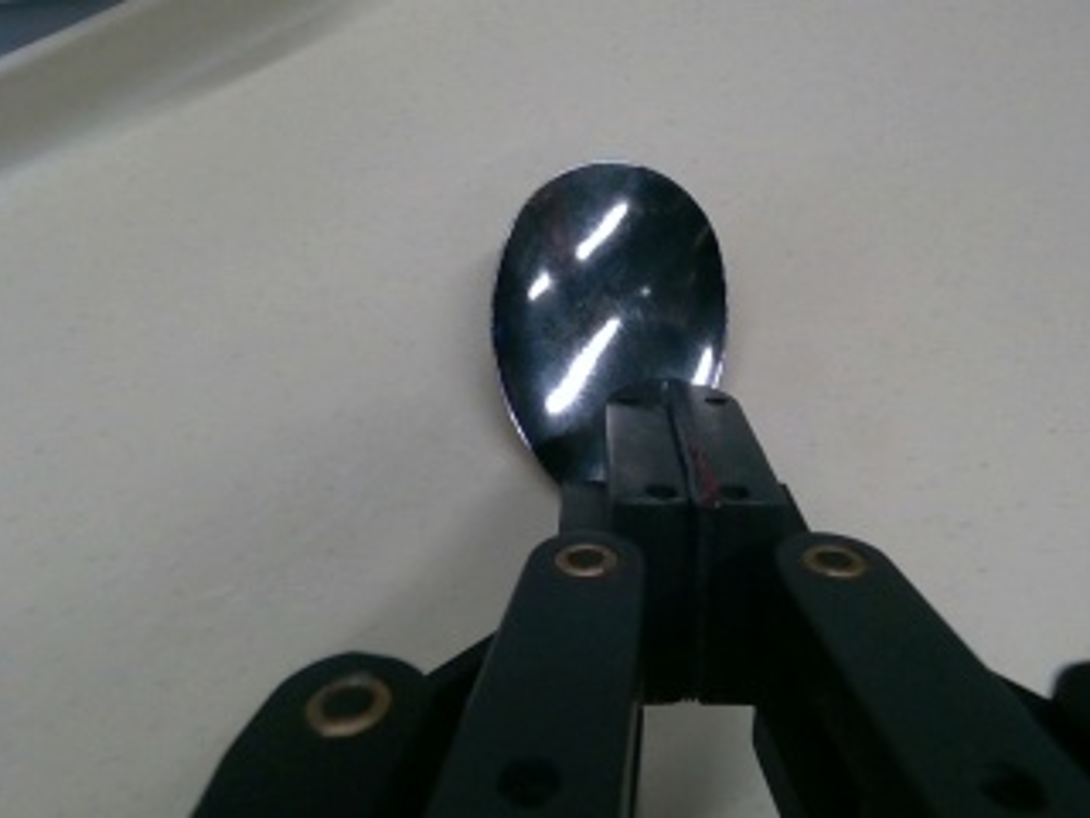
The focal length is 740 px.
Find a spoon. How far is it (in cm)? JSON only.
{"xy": [611, 308], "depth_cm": 10.0}
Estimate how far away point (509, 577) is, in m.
0.108
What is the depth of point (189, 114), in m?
0.135
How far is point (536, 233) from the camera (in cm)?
10.1
